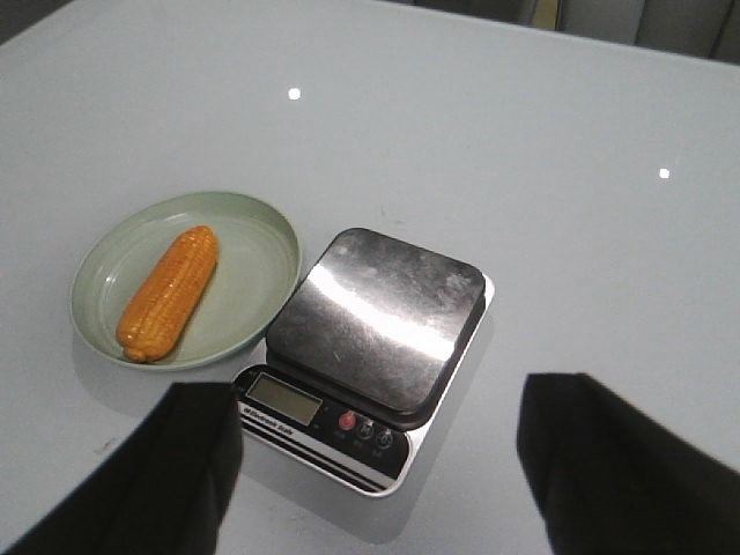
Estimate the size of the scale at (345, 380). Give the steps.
Physical span ≈ 19.3 cm
Edges: (302, 461), (415, 246)
Apparent span = sqrt((415 - 302)^2 + (461 - 246)^2) = 243 px
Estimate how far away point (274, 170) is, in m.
0.62
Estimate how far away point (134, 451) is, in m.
0.09
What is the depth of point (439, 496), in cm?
38.0
